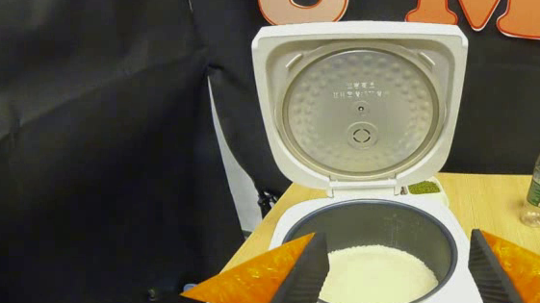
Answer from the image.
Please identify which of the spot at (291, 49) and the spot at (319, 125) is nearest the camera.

The spot at (291, 49).

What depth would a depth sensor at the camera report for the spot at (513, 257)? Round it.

Approx. 9 centimeters.

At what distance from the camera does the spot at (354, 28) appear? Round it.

Approx. 28 centimeters.

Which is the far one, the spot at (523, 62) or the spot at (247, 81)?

The spot at (247, 81).

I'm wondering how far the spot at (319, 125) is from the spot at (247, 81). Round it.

Approx. 65 centimeters.

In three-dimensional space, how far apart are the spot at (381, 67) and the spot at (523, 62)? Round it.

Approx. 44 centimeters.

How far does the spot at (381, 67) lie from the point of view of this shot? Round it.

Approx. 30 centimeters.

